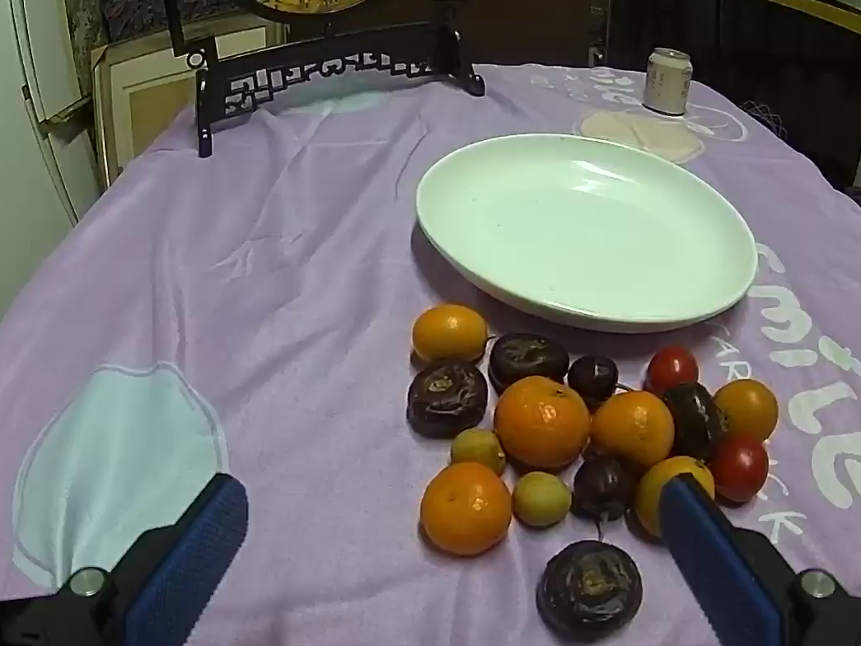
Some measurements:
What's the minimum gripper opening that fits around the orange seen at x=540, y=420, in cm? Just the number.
4
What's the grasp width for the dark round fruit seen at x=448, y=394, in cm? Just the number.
4
